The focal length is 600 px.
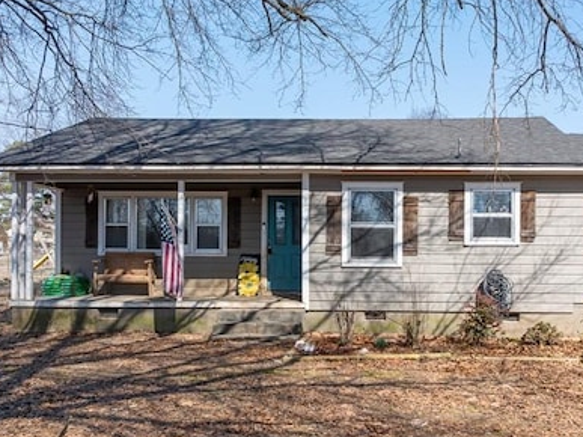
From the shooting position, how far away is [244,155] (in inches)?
440

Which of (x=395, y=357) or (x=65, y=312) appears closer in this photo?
(x=395, y=357)

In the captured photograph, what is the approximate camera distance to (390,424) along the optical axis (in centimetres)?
563

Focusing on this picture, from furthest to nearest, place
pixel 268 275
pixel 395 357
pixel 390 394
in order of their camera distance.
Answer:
pixel 268 275 > pixel 395 357 > pixel 390 394

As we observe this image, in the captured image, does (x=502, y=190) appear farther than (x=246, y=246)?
No

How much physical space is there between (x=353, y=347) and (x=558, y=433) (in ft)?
15.3

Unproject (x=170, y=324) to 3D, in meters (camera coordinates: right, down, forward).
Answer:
(-2.15, 1.93, 11.11)

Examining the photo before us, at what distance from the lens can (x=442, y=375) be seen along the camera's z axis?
776 cm

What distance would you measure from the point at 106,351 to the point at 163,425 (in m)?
4.40

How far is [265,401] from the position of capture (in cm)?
650

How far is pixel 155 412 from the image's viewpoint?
20.1ft

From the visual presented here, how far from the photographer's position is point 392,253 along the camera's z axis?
1071 cm

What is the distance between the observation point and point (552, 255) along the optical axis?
10.2 m

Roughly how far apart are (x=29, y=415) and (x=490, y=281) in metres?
7.32

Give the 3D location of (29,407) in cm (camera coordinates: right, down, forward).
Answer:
(-266, 195, 641)

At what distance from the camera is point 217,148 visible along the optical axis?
11.9 metres

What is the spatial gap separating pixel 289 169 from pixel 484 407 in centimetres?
576

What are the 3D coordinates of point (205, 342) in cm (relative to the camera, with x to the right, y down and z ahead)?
(-146, 214, 1045)

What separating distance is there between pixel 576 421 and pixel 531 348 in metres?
3.88

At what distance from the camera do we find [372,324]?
10.6 meters

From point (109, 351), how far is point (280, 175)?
4.31m

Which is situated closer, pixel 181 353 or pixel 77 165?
pixel 181 353

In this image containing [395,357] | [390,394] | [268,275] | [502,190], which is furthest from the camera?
[268,275]
